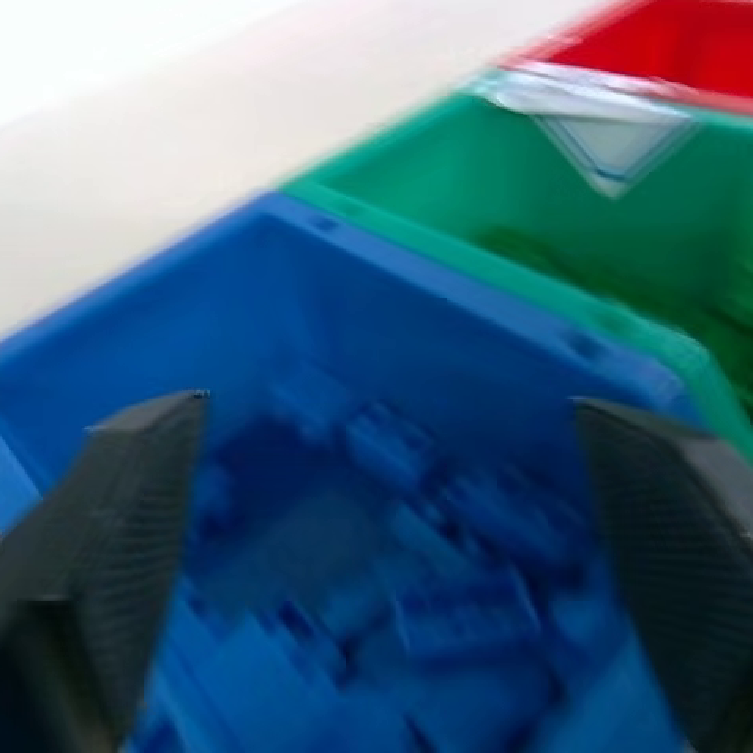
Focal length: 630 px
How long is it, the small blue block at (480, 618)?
About 3.6 centimetres, I think.
